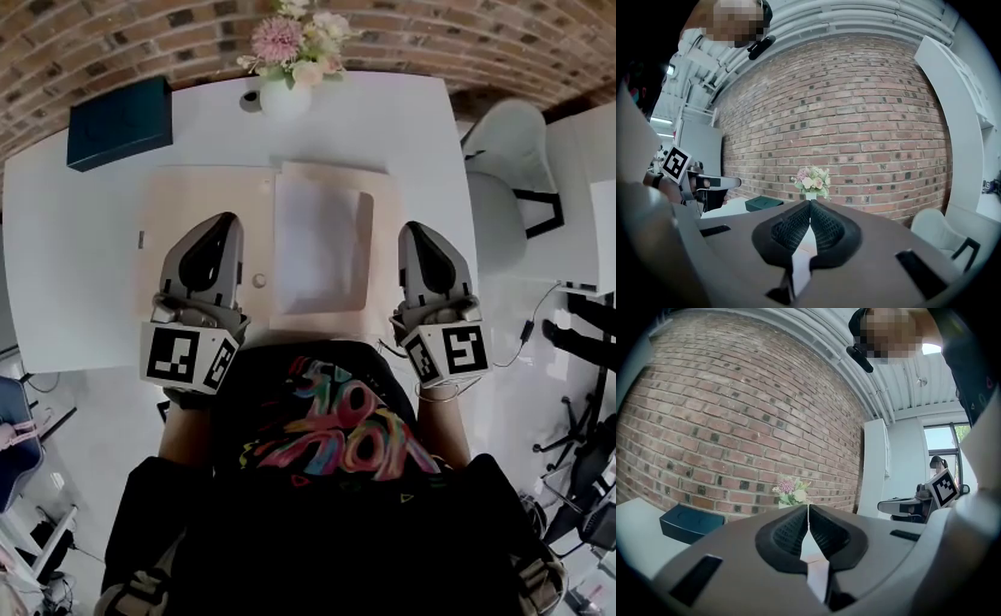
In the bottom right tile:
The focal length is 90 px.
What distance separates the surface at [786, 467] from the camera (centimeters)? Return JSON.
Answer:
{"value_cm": 50.7}
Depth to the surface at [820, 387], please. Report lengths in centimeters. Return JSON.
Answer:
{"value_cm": 72.1}
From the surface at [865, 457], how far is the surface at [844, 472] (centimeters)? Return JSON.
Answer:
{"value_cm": 45.7}
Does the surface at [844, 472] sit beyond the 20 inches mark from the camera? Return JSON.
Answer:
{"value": true}
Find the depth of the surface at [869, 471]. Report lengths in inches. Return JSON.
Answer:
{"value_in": 38.5}
